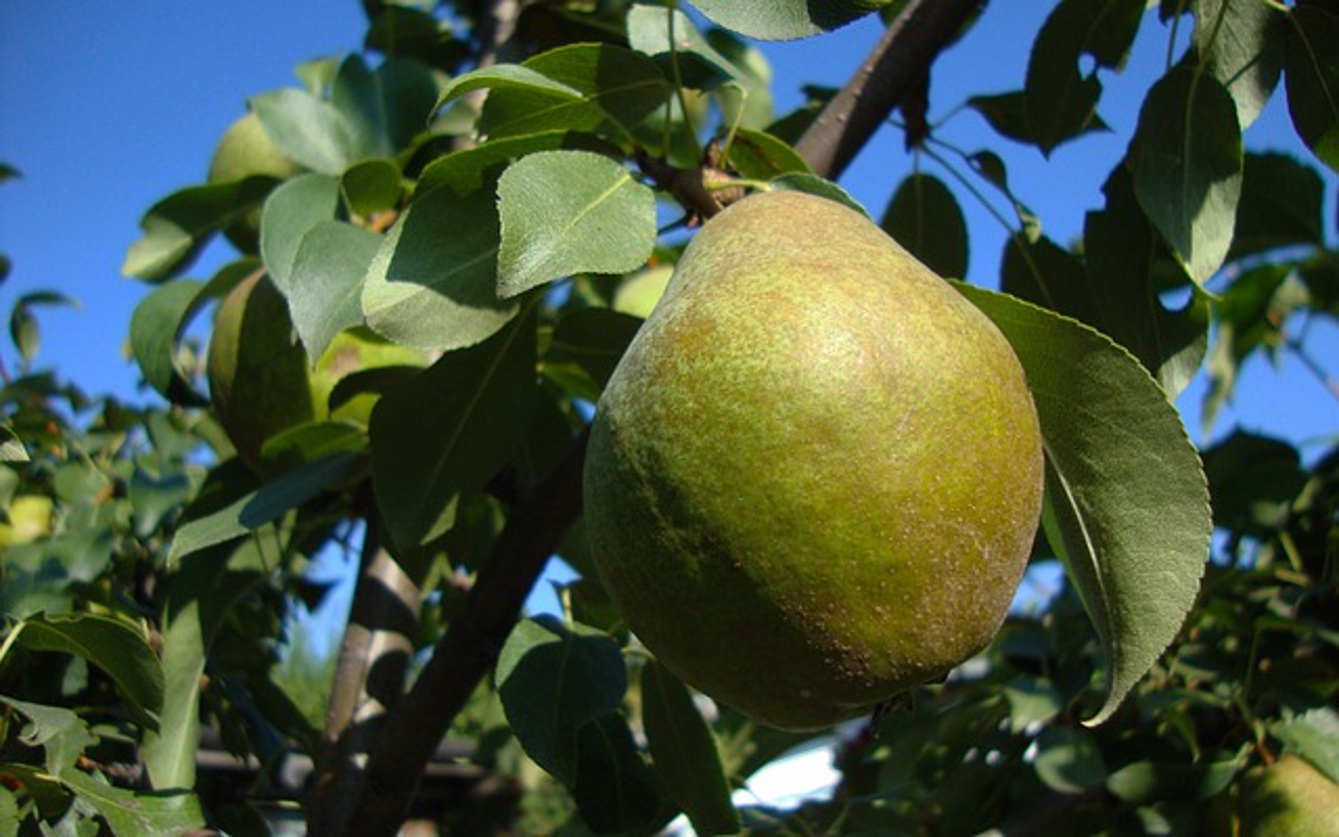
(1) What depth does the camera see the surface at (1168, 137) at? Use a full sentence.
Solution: The z-distance from the camera to the surface at (1168, 137) is 0.434 metres.
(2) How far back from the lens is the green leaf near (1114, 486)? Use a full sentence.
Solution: The z-distance from the camera to the green leaf near (1114, 486) is 0.359 metres.
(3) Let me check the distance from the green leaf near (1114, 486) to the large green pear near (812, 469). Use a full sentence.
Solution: The straight-line distance between the green leaf near (1114, 486) and the large green pear near (812, 469) is 0.068 metres.
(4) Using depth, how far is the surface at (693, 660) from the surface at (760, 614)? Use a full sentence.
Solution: The distance separating the surface at (693, 660) and the surface at (760, 614) is roughly 0.017 metres.
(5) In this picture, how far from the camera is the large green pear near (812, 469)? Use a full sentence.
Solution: The photo places the large green pear near (812, 469) at a depth of 0.323 metres.
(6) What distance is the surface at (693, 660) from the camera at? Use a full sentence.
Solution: Judging by eye, the surface at (693, 660) is 0.334 metres from the camera.
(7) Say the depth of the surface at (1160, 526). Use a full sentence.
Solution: Measured from the camera, the surface at (1160, 526) is 0.356 metres away.
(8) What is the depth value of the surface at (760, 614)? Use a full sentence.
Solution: The range from the camera to the surface at (760, 614) is 0.325 metres.
